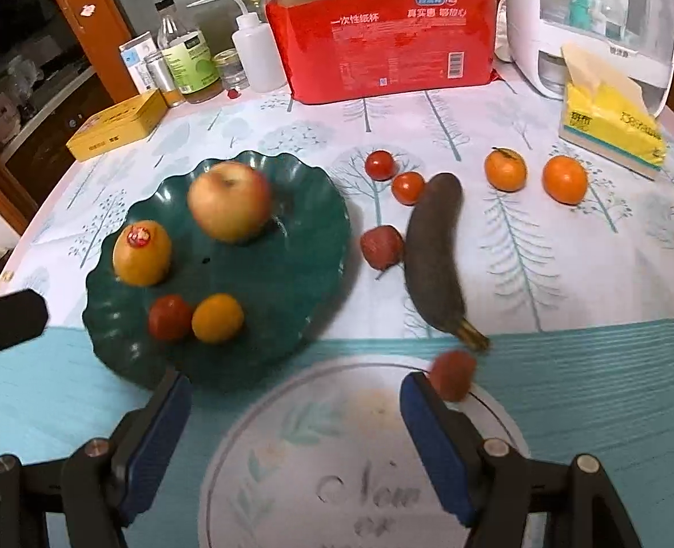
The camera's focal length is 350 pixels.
Q: How much farther from the viewer is the spot at (480, 148) than the spot at (230, 282)? A rough figure will do. Tell me briefly.
A: The gap is 62mm.
Q: In this picture, how far from the camera is the spot at (104, 372)? A rough figure will do. Tell me briefly.
A: Somewhere near 234mm.
Q: whether the spot at (124, 428) is farther from the viewer than the spot at (124, 401)
Return a boolean.
A: false
Q: Please report the distance between the lens and the spot at (466, 266). A rough figure will do. Tell me briefly.
A: I'd estimate 246mm.
Q: Could you tell me how far apart the spot at (487, 266) and the spot at (104, 372) really are? A rough figure will do. Tell me briefly.
A: Roughly 315mm in a straight line.
